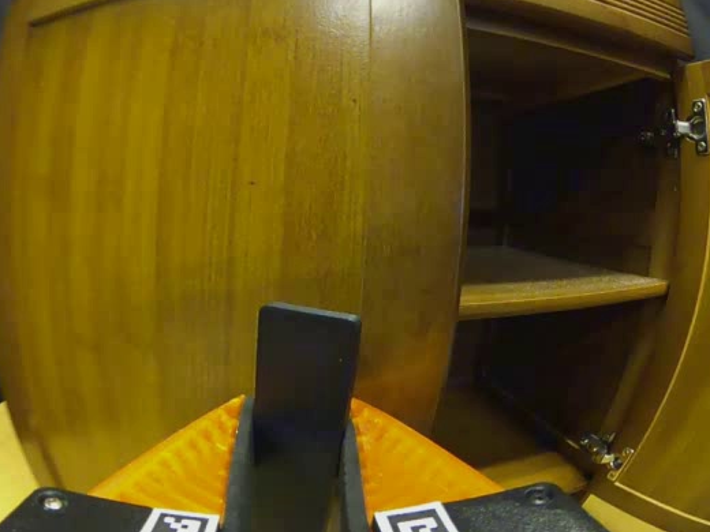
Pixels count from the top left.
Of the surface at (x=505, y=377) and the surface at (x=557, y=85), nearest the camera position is the surface at (x=557, y=85).
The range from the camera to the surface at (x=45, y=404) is twenty-two centimetres.
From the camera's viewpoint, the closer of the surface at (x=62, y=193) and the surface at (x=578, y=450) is the surface at (x=62, y=193).
